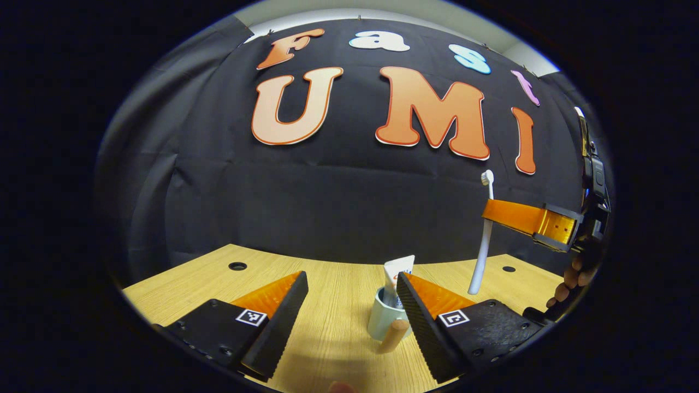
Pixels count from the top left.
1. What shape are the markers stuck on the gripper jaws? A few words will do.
Square, seen at an angle
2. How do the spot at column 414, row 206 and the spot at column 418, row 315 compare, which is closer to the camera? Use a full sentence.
Between the spot at column 418, row 315 and the spot at column 414, row 206, the nearer to the camera turns out to be the spot at column 418, row 315.
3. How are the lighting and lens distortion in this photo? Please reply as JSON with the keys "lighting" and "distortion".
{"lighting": "bright enough to see the table and letters clearly", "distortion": "strong fisheye curvature with black edges"}
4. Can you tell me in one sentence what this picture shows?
A fisheye view shows black and orange grippers over a wooden table with a pale cup holding a tube, a toothbrush held at the right, and large colourful letters on a black curtain behind.
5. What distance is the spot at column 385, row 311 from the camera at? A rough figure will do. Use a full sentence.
Seen from the camera, the spot at column 385, row 311 lies at a depth of 19 centimeters.
